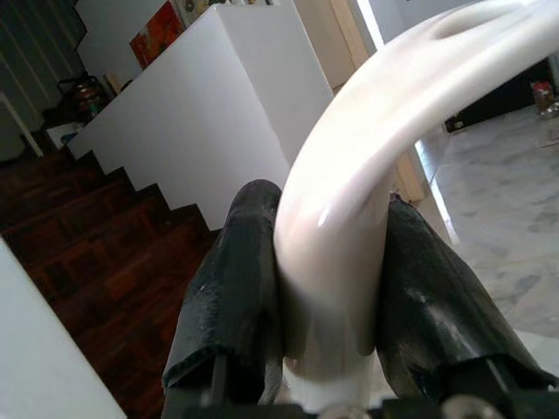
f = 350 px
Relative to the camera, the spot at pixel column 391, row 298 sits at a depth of 2.6 in.
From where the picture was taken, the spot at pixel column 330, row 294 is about 2.5 in away.
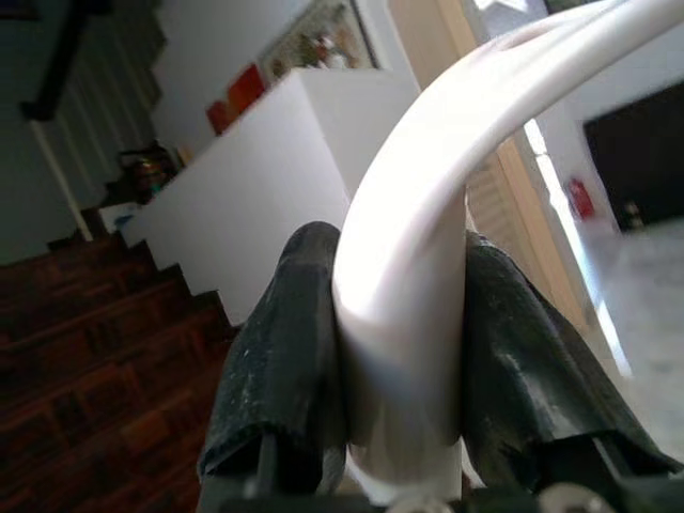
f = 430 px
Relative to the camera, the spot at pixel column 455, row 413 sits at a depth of 2.7 in.
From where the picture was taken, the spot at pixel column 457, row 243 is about 2.3 in away.
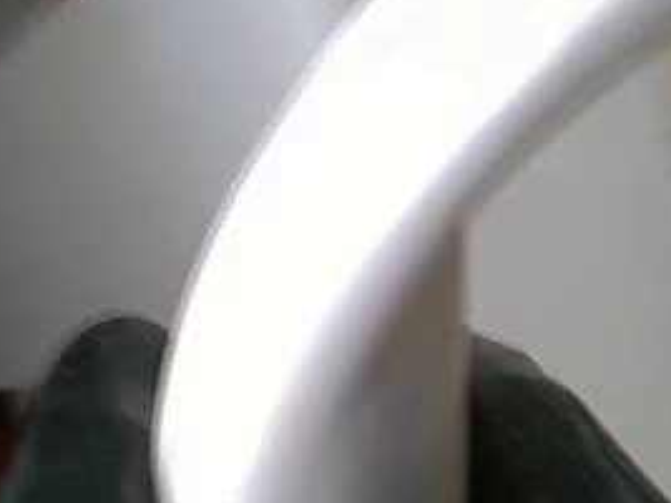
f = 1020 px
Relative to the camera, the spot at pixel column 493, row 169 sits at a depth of 2.3 in.
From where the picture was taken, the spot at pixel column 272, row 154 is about 2.5 in away.
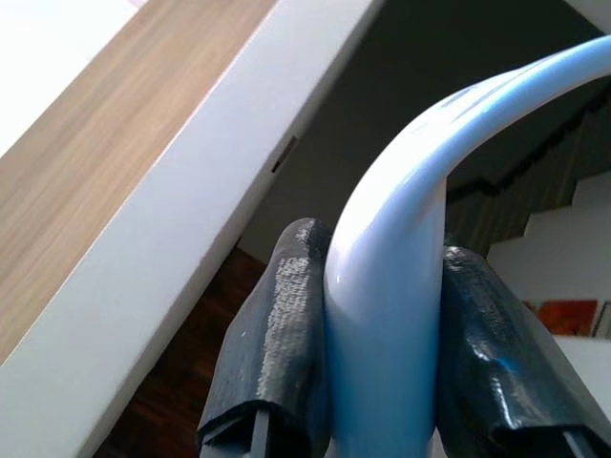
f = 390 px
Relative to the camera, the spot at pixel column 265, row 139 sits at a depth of 29.1 in.
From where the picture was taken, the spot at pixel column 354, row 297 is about 2.4 in away.
